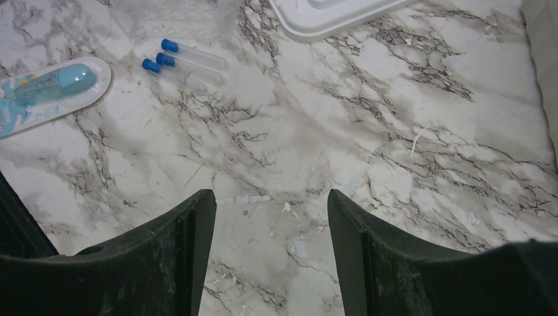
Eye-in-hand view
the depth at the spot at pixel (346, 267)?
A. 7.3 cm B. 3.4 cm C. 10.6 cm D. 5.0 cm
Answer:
C. 10.6 cm
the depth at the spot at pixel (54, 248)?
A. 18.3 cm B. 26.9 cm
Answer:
B. 26.9 cm
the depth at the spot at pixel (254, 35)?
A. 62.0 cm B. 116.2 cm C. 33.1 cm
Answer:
C. 33.1 cm
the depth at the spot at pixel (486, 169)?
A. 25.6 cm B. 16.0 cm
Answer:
A. 25.6 cm
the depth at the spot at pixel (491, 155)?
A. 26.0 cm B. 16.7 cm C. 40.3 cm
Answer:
A. 26.0 cm
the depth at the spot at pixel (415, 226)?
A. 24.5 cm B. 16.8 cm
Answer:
A. 24.5 cm
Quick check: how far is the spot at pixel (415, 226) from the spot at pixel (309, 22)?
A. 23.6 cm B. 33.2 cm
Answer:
A. 23.6 cm
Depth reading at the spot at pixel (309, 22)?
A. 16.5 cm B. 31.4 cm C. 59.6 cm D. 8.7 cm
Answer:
B. 31.4 cm
